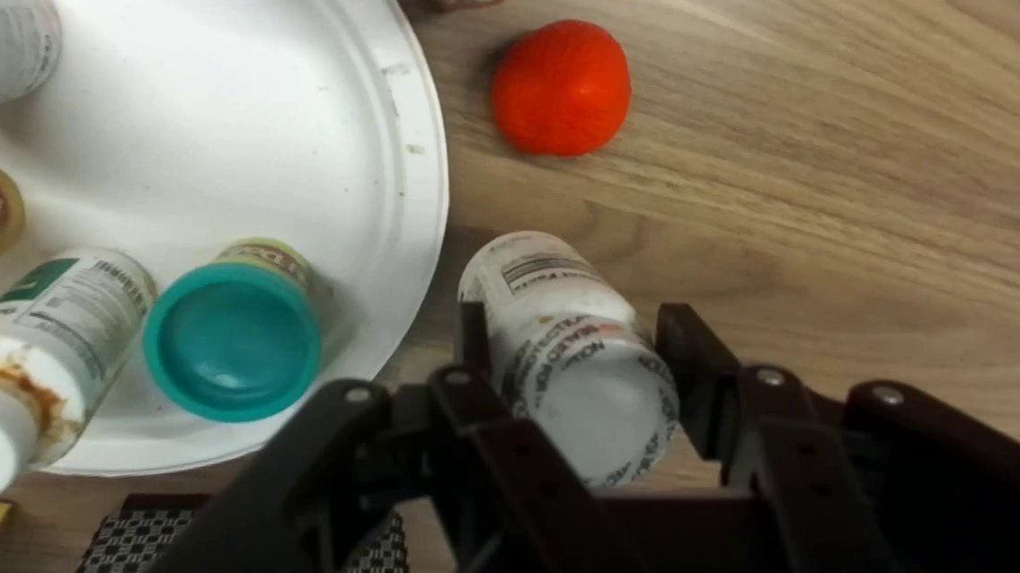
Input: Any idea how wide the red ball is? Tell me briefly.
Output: 1.7 in or so.
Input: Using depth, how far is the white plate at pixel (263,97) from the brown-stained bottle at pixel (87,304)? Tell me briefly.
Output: approx 3.4 in
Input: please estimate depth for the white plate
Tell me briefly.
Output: Depth: 8.9 in.
